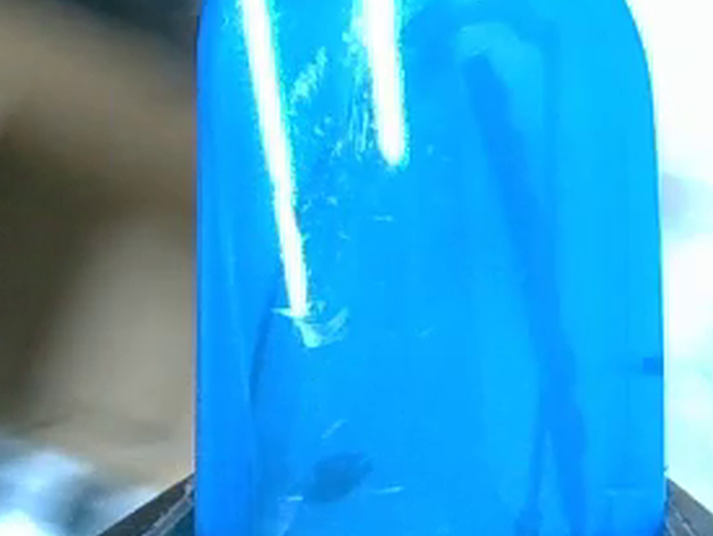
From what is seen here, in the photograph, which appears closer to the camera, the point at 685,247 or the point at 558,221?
the point at 558,221

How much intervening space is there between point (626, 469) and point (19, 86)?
26.2cm

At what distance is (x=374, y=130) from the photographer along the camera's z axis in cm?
13.5

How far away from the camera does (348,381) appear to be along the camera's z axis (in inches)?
5.08

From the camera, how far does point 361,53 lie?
0.445 feet

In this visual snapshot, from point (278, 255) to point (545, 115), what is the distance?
39 mm

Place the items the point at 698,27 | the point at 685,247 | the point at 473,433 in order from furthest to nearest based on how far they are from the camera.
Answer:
the point at 698,27 > the point at 685,247 > the point at 473,433

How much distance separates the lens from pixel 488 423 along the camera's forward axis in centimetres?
12.6

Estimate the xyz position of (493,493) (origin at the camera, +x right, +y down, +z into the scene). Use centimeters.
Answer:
(1.7, 2.8, 12.4)

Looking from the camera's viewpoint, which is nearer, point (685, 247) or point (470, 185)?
point (470, 185)

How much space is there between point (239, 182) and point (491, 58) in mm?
36

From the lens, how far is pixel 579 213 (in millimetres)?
133

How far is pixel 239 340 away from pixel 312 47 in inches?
1.54

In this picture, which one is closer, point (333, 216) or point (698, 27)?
point (333, 216)

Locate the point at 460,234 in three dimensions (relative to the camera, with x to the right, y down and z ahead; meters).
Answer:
(0.013, -0.004, 0.132)

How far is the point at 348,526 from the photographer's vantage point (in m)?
0.125

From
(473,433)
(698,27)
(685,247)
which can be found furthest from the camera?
(698,27)

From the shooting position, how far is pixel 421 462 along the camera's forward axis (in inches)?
4.94

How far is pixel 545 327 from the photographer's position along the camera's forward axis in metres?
0.130

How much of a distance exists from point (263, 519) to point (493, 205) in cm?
5.0

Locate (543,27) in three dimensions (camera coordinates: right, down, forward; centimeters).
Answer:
(2.5, -3.2, 13.6)

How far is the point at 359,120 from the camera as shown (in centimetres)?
13.5

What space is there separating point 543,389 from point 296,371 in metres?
0.031
